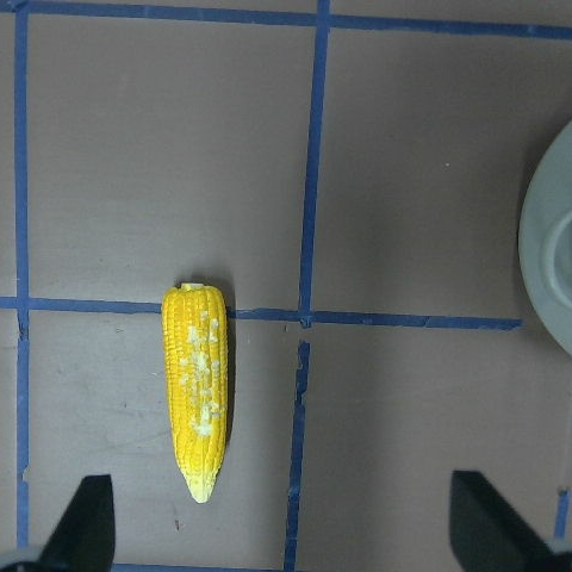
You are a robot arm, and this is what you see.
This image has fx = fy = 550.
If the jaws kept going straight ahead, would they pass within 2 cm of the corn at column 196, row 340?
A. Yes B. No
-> B.
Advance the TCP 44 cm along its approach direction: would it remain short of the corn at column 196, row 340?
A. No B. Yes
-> A.
